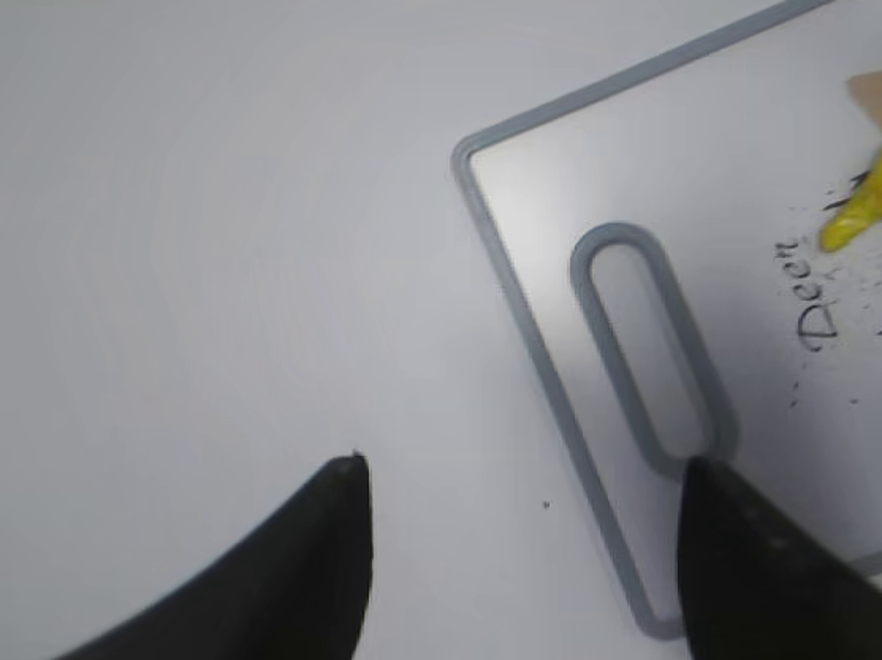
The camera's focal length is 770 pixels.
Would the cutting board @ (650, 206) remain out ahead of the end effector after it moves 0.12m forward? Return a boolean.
True
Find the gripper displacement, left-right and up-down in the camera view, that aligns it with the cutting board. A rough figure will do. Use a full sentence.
To aim the arm at the cutting board, jog it 0.05m to the right and 0.00m up.
